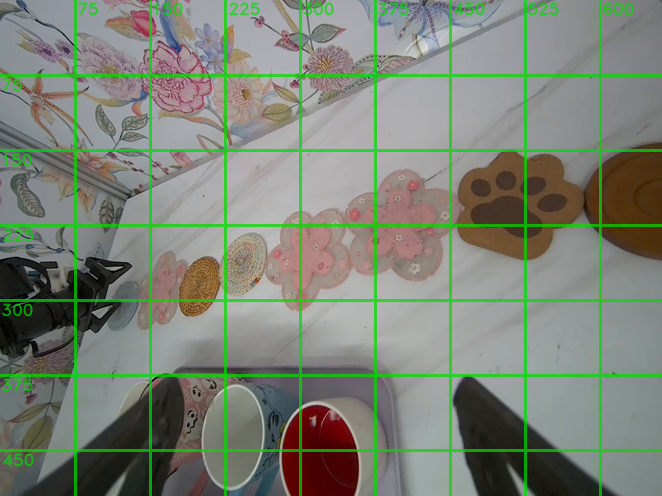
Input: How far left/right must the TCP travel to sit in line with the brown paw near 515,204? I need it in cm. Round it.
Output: right: 23 centimetres
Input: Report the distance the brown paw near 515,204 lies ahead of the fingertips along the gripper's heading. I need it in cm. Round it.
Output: 23 centimetres
